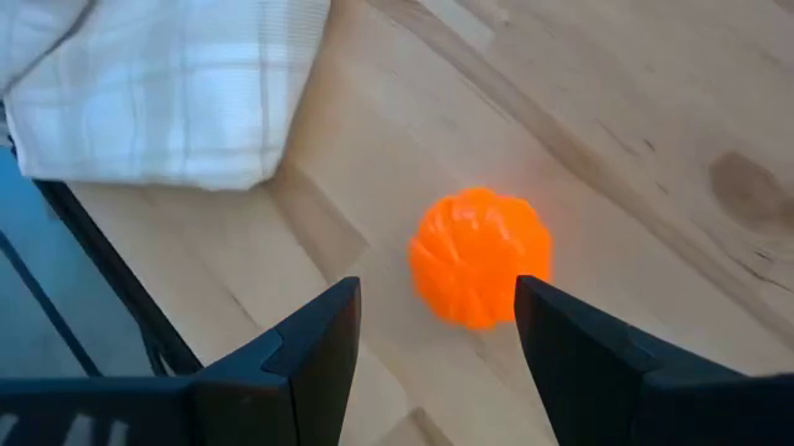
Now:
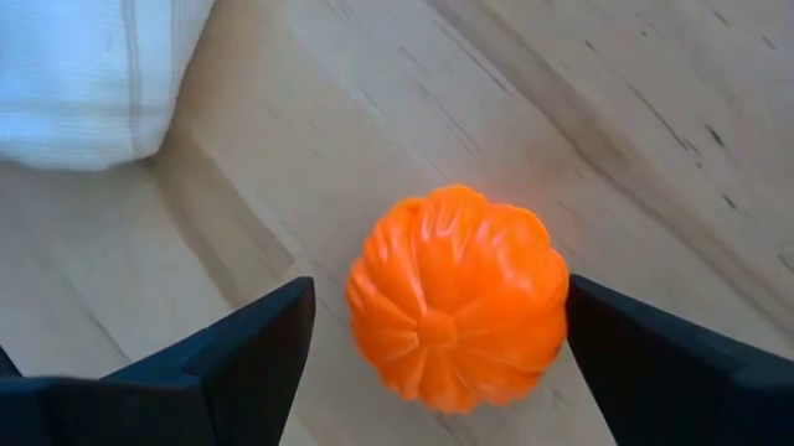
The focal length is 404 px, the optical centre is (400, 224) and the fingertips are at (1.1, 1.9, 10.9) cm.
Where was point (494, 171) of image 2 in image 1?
[502, 176]
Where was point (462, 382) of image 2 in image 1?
[484, 307]
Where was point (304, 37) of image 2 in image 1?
[371, 94]
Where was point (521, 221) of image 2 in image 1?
[517, 207]
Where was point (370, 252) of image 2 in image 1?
[423, 231]
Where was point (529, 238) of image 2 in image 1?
[522, 216]
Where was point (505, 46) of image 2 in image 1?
[505, 92]
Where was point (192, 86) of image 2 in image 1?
[295, 130]
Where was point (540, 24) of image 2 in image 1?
[528, 76]
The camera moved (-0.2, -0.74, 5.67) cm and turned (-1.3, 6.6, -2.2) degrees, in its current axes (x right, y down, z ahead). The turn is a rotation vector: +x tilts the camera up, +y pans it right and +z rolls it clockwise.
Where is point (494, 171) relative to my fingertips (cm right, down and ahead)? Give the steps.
Same point in image 1: (502, 176)
Lens distortion: small
With the camera's turn undone = (502, 176) rotated by (1.3, -6.6, 2.2) degrees = (456, 171)
Disparity in x = 456 − 494 = -38 px
Pixels from centre = 456 − 400 = 56 px
Depth = (focal length × move right − pixels from centre × move ahead) / disparity = (404 × (-0.2) − 56 × 5.67) / (-38) = (-80.8 − 317.52) / (-38) = -398.32 / (-38) = 10.5 cm
Right of the camera = (x − centre x) × depth / focal length = (494 − 400) × 10.5 / 404 = 2.4 cm
Down from the camera = (y − centre y) × depth / focal length = (171 − 224) × 10.5 / 404 = -1.4 cm
From the fingertips = (right, down, depth) − fingertips = (2.4, -1.4, 10.5) − (1.1, 1.9, 10.9) = (1.3, -3.3, -0.4) cm
Between the fingers? no
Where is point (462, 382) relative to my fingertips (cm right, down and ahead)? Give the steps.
Same point in image 1: (484, 307)
Lens distortion: small
With the camera's turn undone = (484, 307) rotated by (1.3, -6.6, 2.2) degrees = (433, 298)
Disparity in y = 298 − 382 = -84 px
Pixels from centre = 298 − 224 = 74 px
Depth = (focal length × move down − pixels from centre × move ahead) / disparity = (404 × (-0.74) − 74 × 5.67) / (-84) = (-298.96 − 419.58) / (-84) = -718.54 / (-84) = 8.6 cm
Right of the camera = (x − centre x) × depth / focal length = (462 − 400) × 8.6 / 404 = 1.3 cm
Down from the camera = (y − centre y) × depth / focal length = (382 − 224) × 8.6 / 404 = 3.4 cm
From the fingertips = (right, down, depth) − fingertips = (1.3, 3.4, 8.6) − (1.1, 1.9, 10.9) = (0.2, 1.5, -2.3) cm
Between the fingers? maybe
